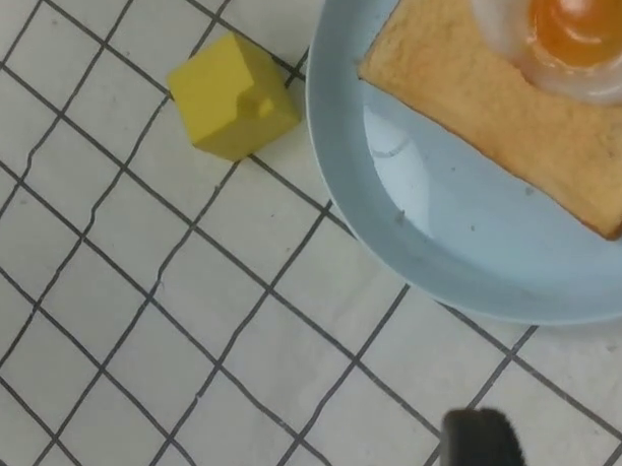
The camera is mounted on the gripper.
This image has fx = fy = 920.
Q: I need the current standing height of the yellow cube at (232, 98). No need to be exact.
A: As it sits, the yellow cube at (232, 98) is 3 cm tall.
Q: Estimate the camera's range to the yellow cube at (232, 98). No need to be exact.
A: The image puts the yellow cube at (232, 98) at a depth of 37 cm.
